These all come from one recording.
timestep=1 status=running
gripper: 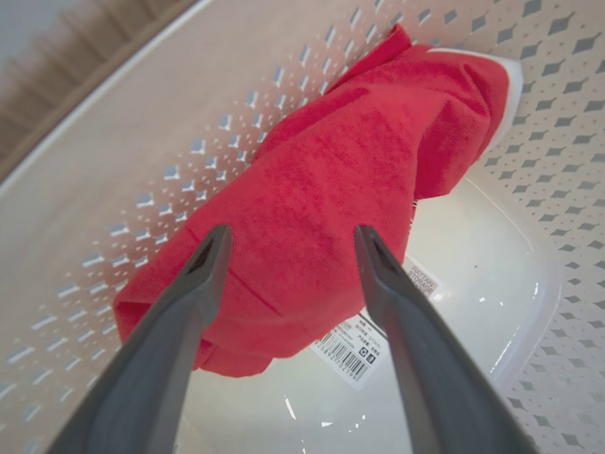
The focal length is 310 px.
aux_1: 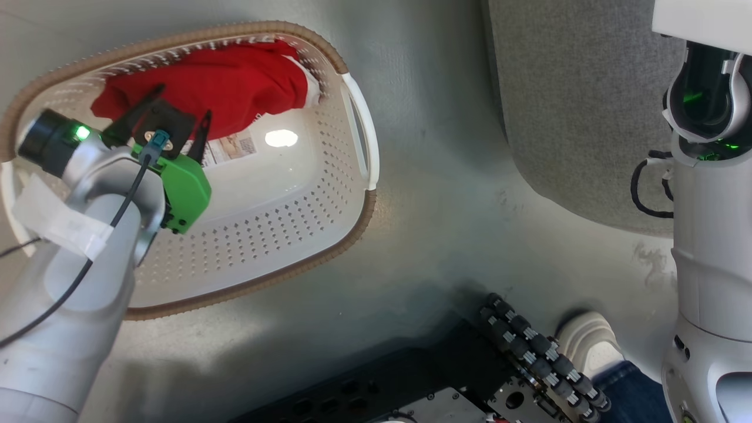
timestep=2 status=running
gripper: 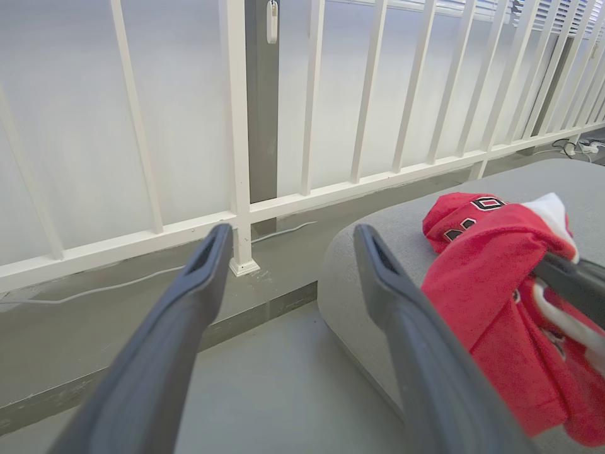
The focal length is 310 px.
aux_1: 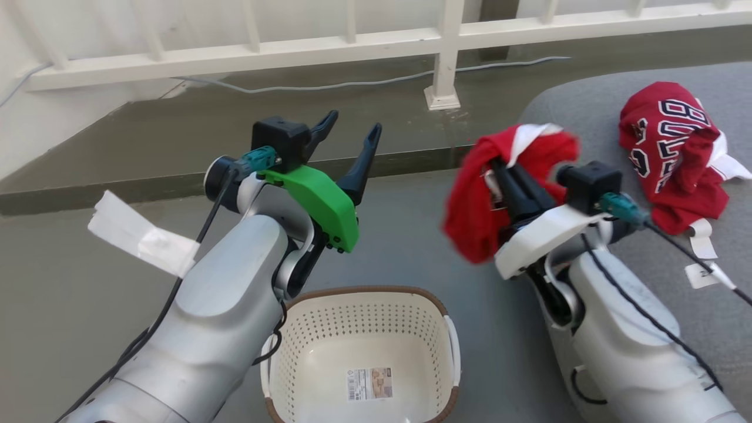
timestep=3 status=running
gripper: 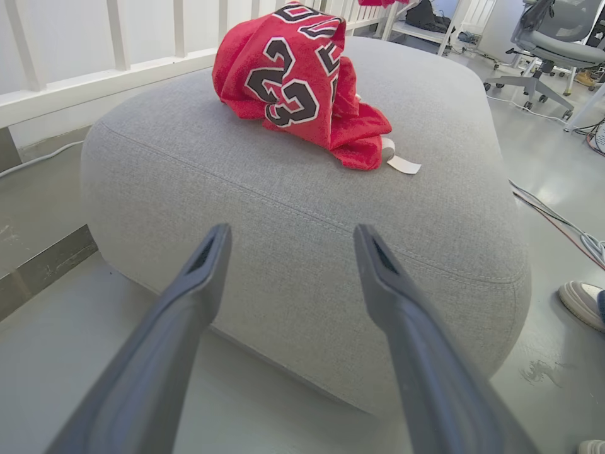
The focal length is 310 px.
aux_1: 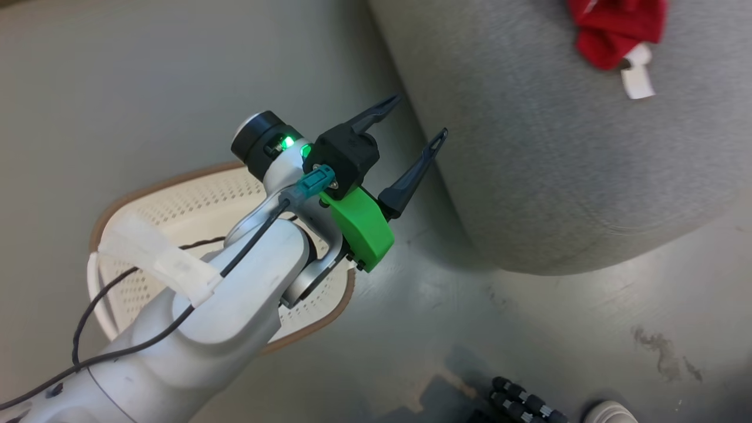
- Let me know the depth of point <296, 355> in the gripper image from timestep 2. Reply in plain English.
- The depth at point <296, 355> in the gripper image from timestep 2 is 75.7 cm.
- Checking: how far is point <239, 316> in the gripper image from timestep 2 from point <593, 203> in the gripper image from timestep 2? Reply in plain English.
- The estimated distance from point <593, 203> in the gripper image from timestep 2 to point <239, 316> in the gripper image from timestep 2 is 79.8 cm.
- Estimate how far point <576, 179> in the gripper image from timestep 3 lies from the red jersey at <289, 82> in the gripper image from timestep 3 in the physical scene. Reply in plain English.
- Taking depth into account, the red jersey at <289, 82> in the gripper image from timestep 3 and point <576, 179> in the gripper image from timestep 3 are 169.0 cm apart.
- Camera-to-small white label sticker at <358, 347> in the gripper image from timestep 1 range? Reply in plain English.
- From where the picture was taken, the small white label sticker at <358, 347> in the gripper image from timestep 1 is about 20.6 cm away.
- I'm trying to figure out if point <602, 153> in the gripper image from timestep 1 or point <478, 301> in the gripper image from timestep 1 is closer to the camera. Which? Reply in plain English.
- Between point <602, 153> in the gripper image from timestep 1 and point <478, 301> in the gripper image from timestep 1, the lens is nearest to point <602, 153> in the gripper image from timestep 1.
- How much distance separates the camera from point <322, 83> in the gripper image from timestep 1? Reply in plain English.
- In camera coordinates, point <322, 83> in the gripper image from timestep 1 has a depth of 14.8 cm.
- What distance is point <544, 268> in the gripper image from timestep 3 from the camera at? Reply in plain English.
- The depth at point <544, 268> in the gripper image from timestep 3 is 84.9 cm.
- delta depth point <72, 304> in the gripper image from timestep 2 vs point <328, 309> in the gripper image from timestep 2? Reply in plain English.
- How much farther point <72, 304> in the gripper image from timestep 2 is than point <328, 309> in the gripper image from timestep 2 from the camera: 12.5 cm.
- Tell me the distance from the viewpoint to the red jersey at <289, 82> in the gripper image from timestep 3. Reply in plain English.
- The red jersey at <289, 82> in the gripper image from timestep 3 sits 26.8 cm from the camera.
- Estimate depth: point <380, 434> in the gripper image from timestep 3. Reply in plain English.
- The camera is separated from point <380, 434> in the gripper image from timestep 3 by 47.5 cm.
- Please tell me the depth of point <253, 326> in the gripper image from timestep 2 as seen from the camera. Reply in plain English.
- The camera is separated from point <253, 326> in the gripper image from timestep 2 by 80.7 cm.
